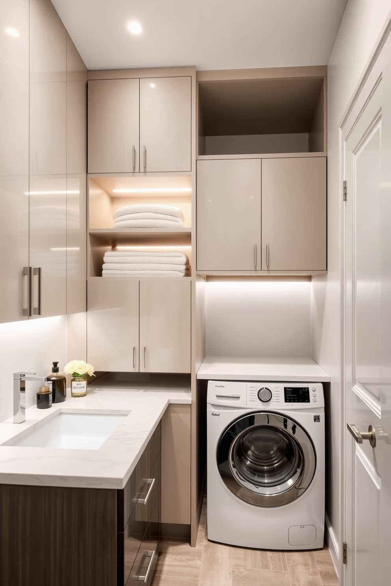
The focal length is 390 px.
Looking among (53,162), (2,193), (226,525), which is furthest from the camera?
(226,525)

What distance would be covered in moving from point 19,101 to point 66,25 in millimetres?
736

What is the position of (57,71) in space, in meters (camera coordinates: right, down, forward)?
(-0.67, -1.08, 1.91)

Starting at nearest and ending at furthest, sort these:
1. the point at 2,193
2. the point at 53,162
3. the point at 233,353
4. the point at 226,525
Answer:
1. the point at 2,193
2. the point at 53,162
3. the point at 226,525
4. the point at 233,353

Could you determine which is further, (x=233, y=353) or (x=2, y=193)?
(x=233, y=353)

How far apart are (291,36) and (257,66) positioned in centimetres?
30

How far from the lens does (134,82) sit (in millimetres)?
2301

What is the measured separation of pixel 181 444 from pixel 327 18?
2304 mm

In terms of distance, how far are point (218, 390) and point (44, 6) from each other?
205cm

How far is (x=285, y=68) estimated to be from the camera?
90.1 inches

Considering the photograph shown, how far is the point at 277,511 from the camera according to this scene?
7.00 ft

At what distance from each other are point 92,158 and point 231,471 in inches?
77.1

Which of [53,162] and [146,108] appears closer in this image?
[53,162]

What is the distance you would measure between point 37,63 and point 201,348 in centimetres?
177

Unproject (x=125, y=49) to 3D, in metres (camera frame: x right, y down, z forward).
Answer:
(-0.38, -1.33, 2.13)

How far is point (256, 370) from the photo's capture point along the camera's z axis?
237 cm

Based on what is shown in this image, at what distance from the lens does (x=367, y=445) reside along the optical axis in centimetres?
144

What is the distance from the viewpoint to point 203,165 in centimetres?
236

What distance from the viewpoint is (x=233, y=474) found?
7.06 feet

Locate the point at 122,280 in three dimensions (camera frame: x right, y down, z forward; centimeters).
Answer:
(-43, -7, 230)

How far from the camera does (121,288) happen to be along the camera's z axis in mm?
2303

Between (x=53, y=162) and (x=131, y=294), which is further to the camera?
(x=131, y=294)

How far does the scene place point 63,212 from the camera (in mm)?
1965
